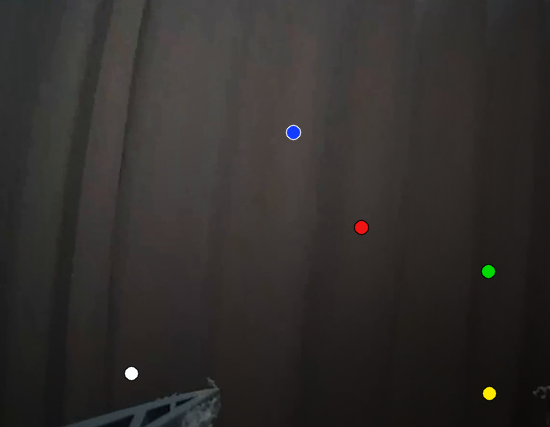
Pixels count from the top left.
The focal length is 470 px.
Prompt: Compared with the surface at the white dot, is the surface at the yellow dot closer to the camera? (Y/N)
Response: N

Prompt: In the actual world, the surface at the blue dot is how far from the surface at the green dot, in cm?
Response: 63.8 cm

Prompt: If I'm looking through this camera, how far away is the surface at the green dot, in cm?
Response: 118.9 cm

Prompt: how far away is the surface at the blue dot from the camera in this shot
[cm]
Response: 105.5 cm

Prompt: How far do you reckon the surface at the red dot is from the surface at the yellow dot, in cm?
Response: 59.4 cm

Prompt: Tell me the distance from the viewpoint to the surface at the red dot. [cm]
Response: 110.2 cm

